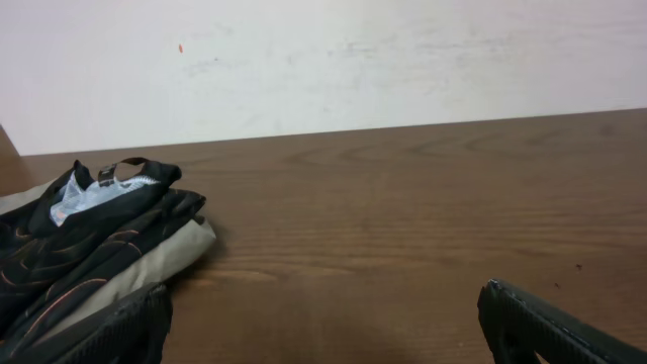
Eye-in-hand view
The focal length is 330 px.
[INFO] camera-to-spot at (136, 221) distance: 271 millimeters
[INFO] the spot at (547, 96) range from camera: 602 millimeters
[INFO] estimated depth of the spot at (162, 91): 573 millimeters
[INFO] distance from camera to the spot at (21, 330): 217 millimeters
[INFO] 3D distance between the spot at (266, 205) and the spot at (547, 96): 551 millimeters
